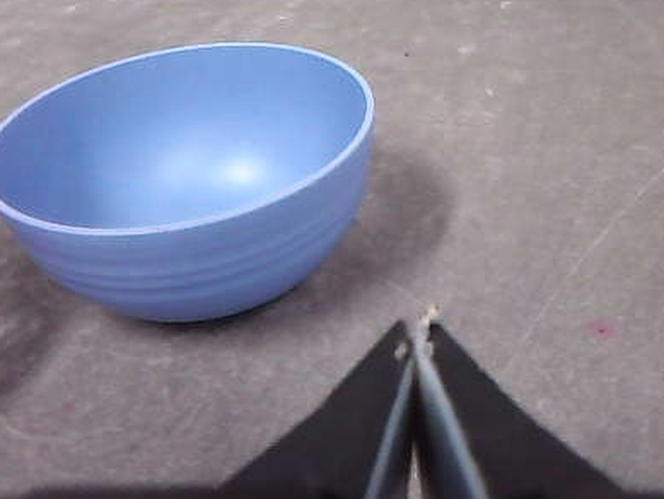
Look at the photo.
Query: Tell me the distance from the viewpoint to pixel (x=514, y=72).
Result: Looks like 467 mm.
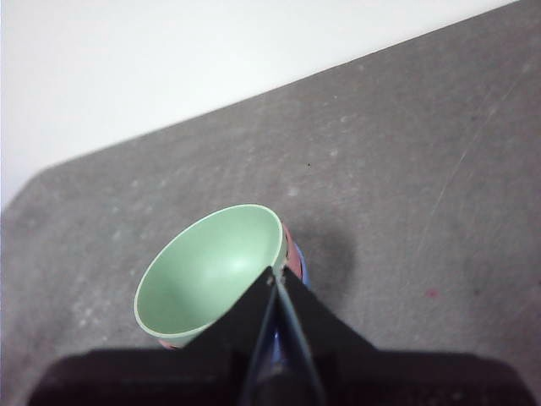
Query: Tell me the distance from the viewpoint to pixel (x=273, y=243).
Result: Looks like 359 mm.
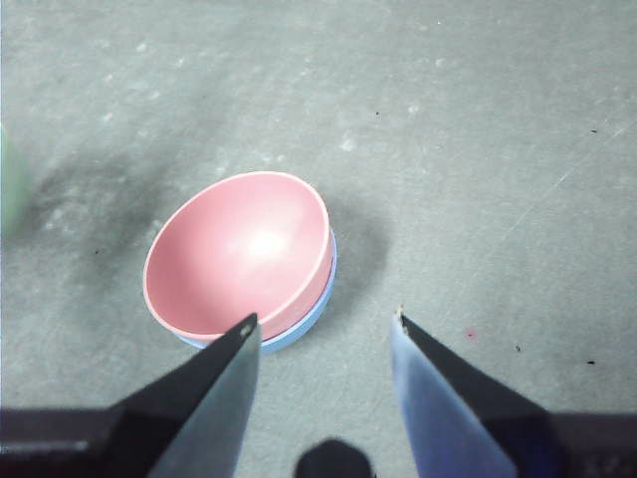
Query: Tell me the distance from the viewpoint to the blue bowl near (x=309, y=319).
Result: Looks like 324 mm.
